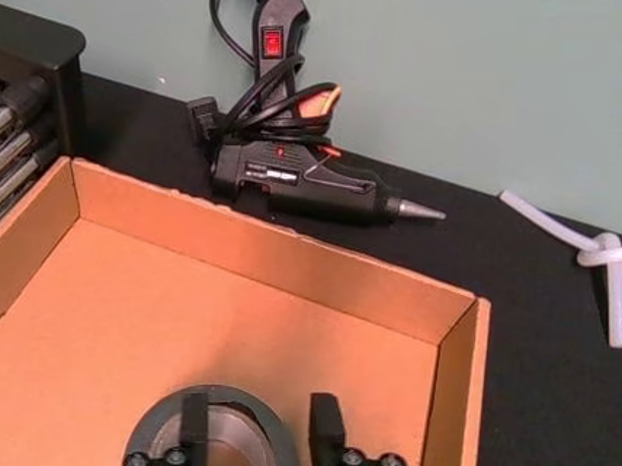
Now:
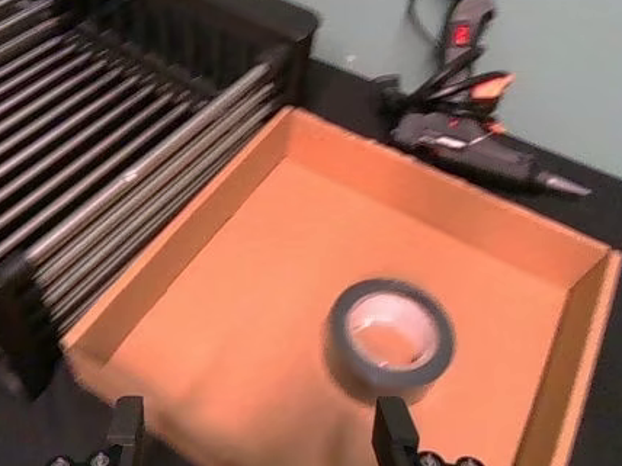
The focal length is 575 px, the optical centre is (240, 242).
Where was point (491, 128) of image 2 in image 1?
[326, 152]
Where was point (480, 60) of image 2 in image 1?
[301, 71]
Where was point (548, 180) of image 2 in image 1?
[398, 207]
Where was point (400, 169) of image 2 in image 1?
[217, 220]
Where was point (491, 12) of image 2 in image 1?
[304, 13]
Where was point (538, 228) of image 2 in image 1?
[391, 278]
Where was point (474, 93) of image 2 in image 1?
[301, 113]
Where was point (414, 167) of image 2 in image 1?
[235, 217]
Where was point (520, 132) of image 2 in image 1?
[363, 150]
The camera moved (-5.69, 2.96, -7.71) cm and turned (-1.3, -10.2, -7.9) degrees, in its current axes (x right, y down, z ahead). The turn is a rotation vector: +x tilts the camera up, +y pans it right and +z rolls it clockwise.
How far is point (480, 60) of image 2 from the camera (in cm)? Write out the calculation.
Match in image 1: (301, 71)
Lens distortion: small
Without the rotation = (301, 71) rotated by (1.3, 10.2, 7.9) degrees = (434, 67)
Shift in x = 434 - 480 = -46 px
Pixels from centre = 434 - 240 = 194 px
Depth = (focal length * move right - pixels from centre * move ahead) / shift = (575 * (-5.69) - 194 * (-7.71)) / (-46) = (-3271.75 - (-1495.74)) / (-46) = -1776.01 / (-46) = 38.6 cm
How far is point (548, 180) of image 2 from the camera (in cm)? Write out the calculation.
Match in image 1: (398, 207)
Lens distortion: small
Without the rotation = (398, 207) rotated by (1.3, 10.2, 7.9) degrees = (520, 222)
Shift in y = 222 - 180 = 42 px
Pixels from centre = 222 - 242 = -20 px
Depth = (focal length * move down - pixels from centre * move ahead) / shift = (575 * 2.96 - (-20) * (-7.71)) / 42 = (1702 - 154.2) / 42 = 1547.8 / 42 = 36.9 cm
